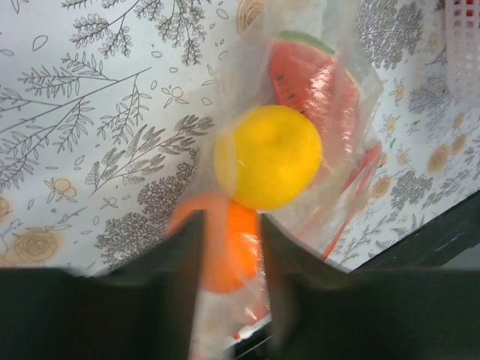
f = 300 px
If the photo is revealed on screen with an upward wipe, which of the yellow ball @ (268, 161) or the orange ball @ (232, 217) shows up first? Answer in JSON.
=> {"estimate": "the orange ball"}
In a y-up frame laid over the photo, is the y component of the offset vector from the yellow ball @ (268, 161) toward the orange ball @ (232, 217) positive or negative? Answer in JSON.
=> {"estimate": "negative"}
